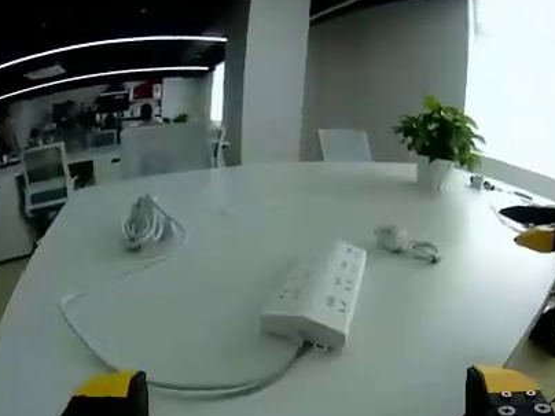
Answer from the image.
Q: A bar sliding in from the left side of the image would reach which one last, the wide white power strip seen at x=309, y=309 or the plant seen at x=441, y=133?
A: the plant
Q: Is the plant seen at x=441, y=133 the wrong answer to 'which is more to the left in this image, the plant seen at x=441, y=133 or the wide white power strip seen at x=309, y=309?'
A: yes
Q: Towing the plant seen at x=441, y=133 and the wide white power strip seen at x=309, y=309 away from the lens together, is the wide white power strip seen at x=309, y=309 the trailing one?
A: yes
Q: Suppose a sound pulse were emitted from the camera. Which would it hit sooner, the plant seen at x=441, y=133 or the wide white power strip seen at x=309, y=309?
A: the wide white power strip
